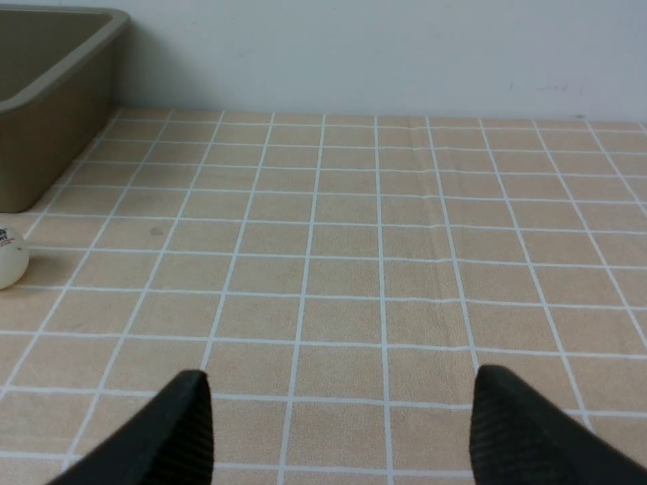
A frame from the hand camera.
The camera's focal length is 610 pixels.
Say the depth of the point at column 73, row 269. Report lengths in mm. Depth: 383 millimeters.
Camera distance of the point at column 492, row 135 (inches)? The depth is 21.2 inches.
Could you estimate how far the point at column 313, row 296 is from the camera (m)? Close to 0.362 meters.
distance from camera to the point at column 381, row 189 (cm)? The depth is 46.3 centimeters.
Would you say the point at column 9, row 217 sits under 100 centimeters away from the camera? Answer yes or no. Yes
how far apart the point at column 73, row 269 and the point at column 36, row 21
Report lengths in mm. They're about 269 millimeters apart.
